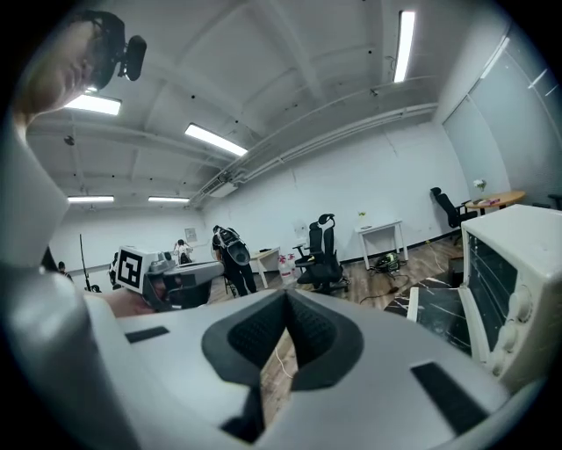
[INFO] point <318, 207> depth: 3.12m
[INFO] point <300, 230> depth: 3.20m
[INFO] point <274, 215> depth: 3.66m
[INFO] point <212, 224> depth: 5.00m
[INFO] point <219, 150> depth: 2.90m
